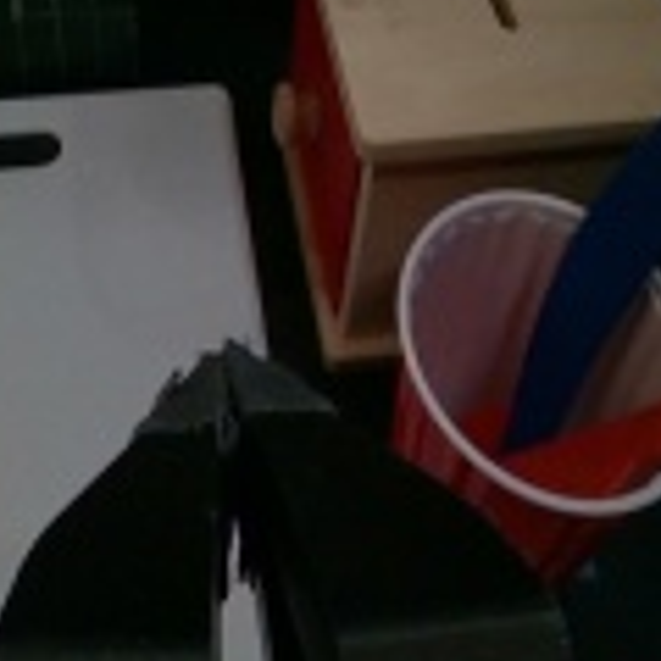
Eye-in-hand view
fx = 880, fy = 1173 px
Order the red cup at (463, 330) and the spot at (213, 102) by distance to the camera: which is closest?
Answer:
The red cup at (463, 330)
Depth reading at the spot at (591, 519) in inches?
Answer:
About 10.7 in
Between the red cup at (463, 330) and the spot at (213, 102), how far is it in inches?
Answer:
About 8.4 in
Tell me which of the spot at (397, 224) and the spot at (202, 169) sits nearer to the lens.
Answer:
The spot at (397, 224)
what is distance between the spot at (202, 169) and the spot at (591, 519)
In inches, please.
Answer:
About 10.3 in
